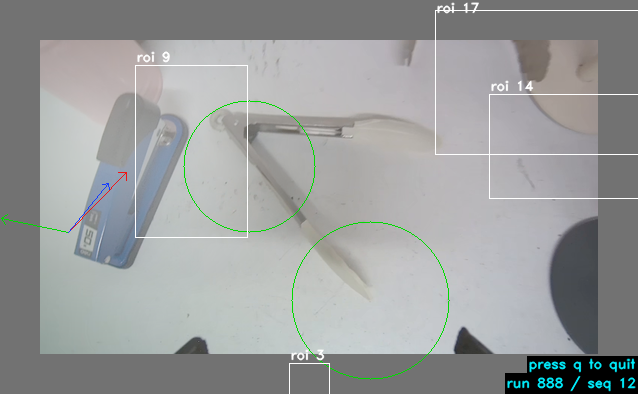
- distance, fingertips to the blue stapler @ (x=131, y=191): 24.0 cm.
